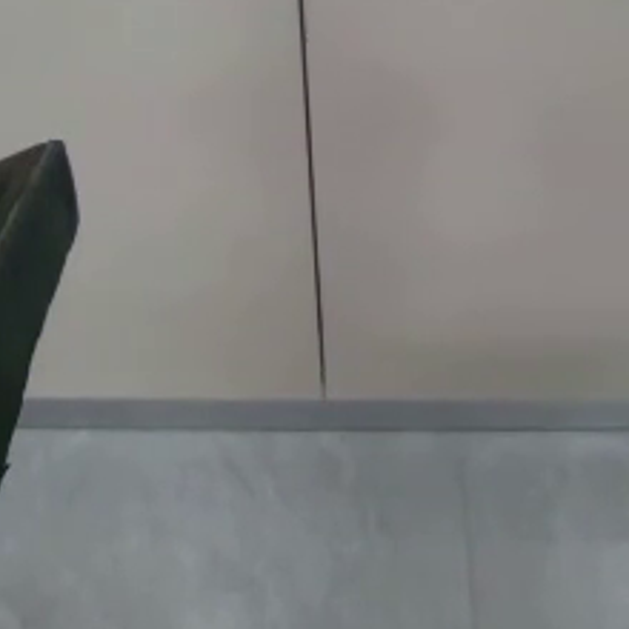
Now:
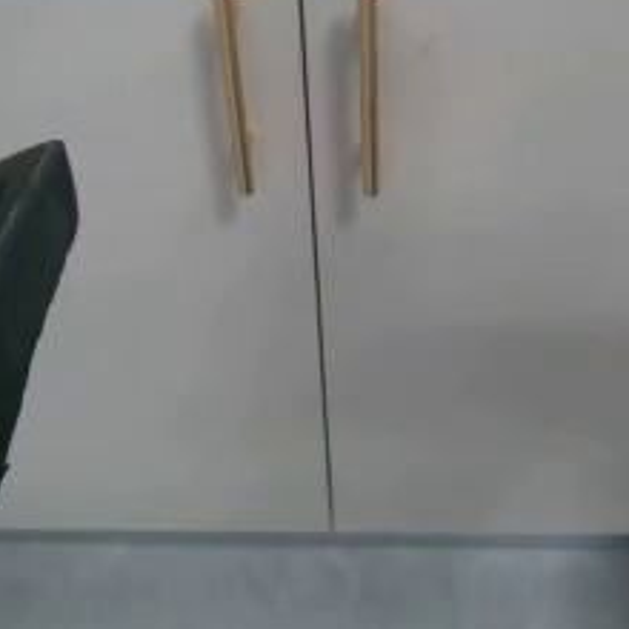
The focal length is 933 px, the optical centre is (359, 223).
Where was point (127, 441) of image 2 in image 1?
[80, 272]
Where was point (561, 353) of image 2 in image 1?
[598, 142]
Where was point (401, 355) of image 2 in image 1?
[405, 147]
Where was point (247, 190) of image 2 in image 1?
out of view
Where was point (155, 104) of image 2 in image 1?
out of view
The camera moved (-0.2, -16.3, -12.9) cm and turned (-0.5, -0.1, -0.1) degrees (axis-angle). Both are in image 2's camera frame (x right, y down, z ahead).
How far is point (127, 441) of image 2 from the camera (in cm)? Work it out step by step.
Match in image 1: (80, 272)
Lens distortion: small
Without the rotation = (80, 272) rotated by (0.5, 0.1, 0.1) degrees = (82, 263)
Shift in y = 263 − 441 = -178 px
Pixels from centre = 263 − 223 = 40 px
Depth = (focal length × move down − pixels from centre × move ahead) ÷ shift = (933 × (-16.3) − 40 × (-12.9)) ÷ (-178) = (-15207.9 − (-516)) ÷ (-178) = -14691.9 ÷ (-178) = 82.5 cm
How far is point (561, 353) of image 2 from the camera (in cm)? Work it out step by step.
Match in image 1: (598, 142)
Lens distortion: small
Without the rotation = (598, 142) rotated by (0.5, 0.1, 0.1) degrees = (600, 134)
Shift in y = 134 − 353 = -219 px
Pixels from centre = 134 − 223 = -89 px
Depth = (focal length × move down − pixels from centre × move ahead) ÷ shift = (933 × (-16.3) − (-89) × (-12.9)) ÷ (-219) = (-15207.9 − 1148.1) ÷ (-219) = -16356 ÷ (-219) = 74.7 cm
